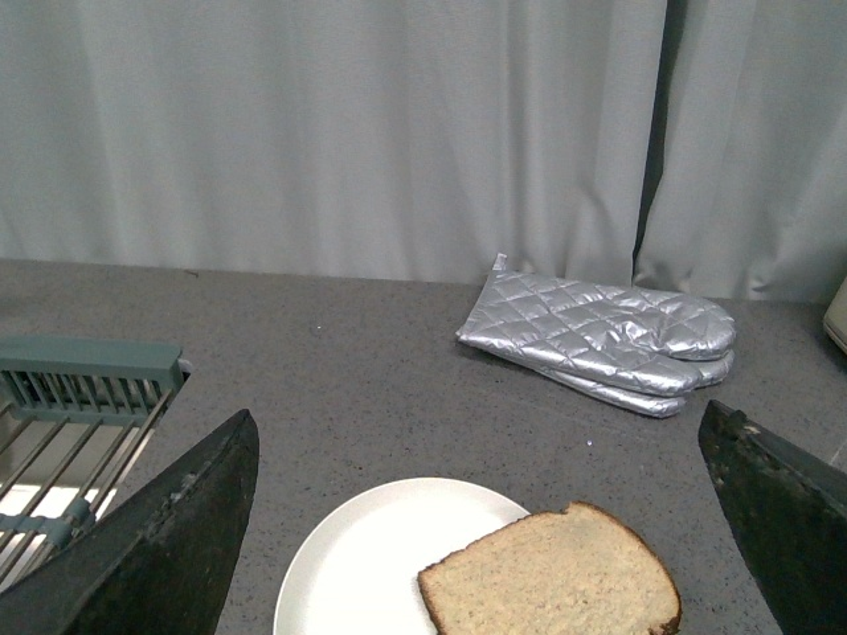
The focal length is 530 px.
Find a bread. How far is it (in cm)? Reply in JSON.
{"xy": [556, 582], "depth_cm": 31.7}
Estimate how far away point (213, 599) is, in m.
0.08
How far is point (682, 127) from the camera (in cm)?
52.8
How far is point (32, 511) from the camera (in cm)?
41.0
